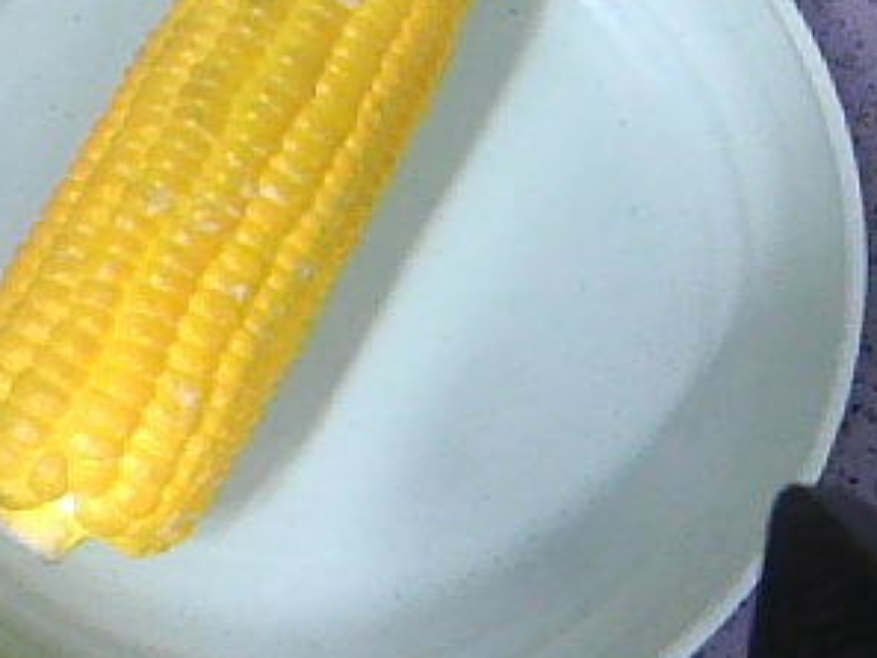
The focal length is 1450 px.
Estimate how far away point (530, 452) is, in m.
0.256
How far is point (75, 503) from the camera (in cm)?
21.6
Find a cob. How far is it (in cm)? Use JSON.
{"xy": [137, 334], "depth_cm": 21.6}
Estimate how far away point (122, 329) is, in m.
0.216
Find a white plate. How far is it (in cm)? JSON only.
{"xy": [485, 520], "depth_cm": 25.2}
